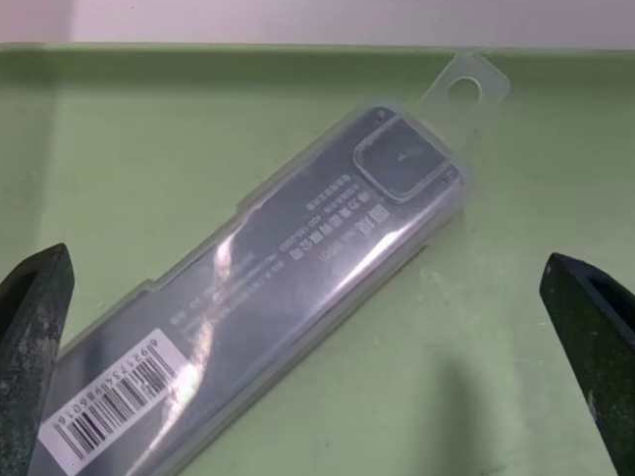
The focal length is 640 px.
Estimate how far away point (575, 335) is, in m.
0.11
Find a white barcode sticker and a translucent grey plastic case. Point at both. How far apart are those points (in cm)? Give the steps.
White barcode sticker: at (129, 389), depth ~ 13.6 cm
Translucent grey plastic case: at (185, 354), depth ~ 13.9 cm
Gap across the image ~ 1.4 cm
Depth gap = 13.9 - 13.6 = 0.3 cm
Straight-line distance = sqrt(gap across the image**2 + depth gap**2) = sqrt(1.4**2 + 0.3**2) = 1.4 cm
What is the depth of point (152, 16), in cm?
19.1
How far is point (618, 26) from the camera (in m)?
0.19
